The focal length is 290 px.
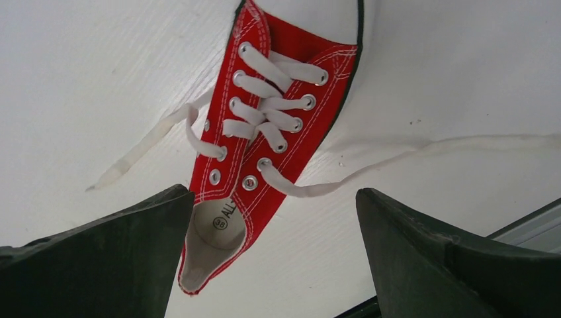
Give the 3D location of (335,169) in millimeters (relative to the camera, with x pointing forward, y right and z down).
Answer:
(243, 49, 10)

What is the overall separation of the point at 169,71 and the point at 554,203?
333mm

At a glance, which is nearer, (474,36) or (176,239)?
(176,239)

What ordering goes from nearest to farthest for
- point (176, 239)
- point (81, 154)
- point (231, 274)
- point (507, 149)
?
point (176, 239) < point (507, 149) < point (81, 154) < point (231, 274)

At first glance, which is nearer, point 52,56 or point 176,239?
point 176,239

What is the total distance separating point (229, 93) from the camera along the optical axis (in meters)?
0.174

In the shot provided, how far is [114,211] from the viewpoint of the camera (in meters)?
0.286

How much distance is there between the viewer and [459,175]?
0.234 metres

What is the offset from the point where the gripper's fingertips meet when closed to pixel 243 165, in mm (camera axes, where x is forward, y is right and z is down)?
(30, -20, -14)

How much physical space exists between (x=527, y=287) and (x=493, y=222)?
9.73 inches

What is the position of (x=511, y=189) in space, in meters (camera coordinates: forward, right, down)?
(0.234, 0.193, 0.026)

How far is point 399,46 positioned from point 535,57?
0.092 metres

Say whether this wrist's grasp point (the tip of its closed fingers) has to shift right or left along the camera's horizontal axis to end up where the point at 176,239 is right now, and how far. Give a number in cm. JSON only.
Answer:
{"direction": "left", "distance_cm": 4.4}

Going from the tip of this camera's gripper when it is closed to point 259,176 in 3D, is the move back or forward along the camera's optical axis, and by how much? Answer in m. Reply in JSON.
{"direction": "forward", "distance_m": 0.032}

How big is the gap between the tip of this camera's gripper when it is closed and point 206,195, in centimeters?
5.6

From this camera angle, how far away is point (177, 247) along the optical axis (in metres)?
0.130

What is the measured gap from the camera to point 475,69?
20.2cm

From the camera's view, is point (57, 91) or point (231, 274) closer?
point (57, 91)

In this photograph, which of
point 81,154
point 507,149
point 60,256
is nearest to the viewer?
point 60,256

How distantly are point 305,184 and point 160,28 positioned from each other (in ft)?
0.558

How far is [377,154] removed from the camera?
0.768ft

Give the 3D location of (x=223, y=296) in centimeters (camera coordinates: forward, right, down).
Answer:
(31.5, -6.0, 15.4)

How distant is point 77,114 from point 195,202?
15.2 cm

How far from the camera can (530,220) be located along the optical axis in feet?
0.795

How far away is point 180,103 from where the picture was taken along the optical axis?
23.5 cm

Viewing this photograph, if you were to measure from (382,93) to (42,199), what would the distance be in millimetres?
342

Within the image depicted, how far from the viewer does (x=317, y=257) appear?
0.281m
